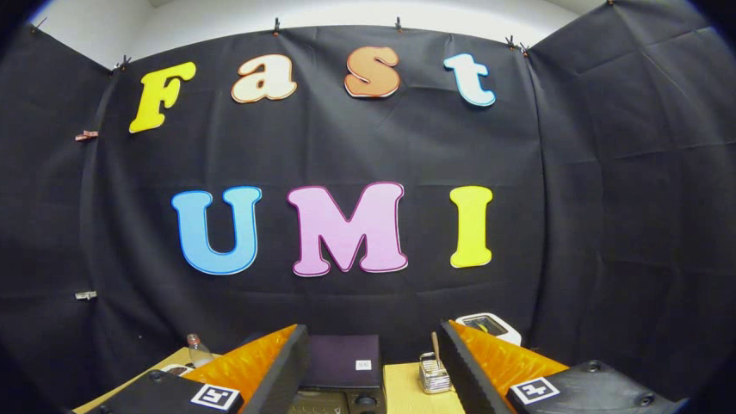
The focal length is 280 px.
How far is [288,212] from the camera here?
0.887 metres

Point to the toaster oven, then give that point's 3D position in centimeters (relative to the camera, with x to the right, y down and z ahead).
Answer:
[338,387], at (-5.8, 39.3, 41.4)

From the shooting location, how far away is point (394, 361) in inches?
33.38

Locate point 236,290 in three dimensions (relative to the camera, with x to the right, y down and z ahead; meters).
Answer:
(-0.458, 0.332, 0.845)

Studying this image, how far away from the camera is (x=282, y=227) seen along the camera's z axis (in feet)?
2.886

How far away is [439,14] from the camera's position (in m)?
1.094

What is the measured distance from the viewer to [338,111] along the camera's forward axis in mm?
940

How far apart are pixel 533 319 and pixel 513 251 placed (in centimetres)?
42.1

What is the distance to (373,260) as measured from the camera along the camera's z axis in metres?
0.877

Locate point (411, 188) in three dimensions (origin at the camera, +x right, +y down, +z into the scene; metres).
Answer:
(0.148, -0.070, 0.928)

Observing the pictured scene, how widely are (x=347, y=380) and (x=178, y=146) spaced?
1061 millimetres

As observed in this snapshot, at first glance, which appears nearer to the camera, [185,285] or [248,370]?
[248,370]

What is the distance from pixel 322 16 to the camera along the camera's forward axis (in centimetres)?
105.2

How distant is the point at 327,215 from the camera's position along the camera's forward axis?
2.901ft

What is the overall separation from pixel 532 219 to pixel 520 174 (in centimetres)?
21.6

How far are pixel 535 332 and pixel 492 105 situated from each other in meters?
1.173

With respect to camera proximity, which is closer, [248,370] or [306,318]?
[248,370]

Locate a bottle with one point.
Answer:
[196,351]

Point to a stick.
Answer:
[436,346]
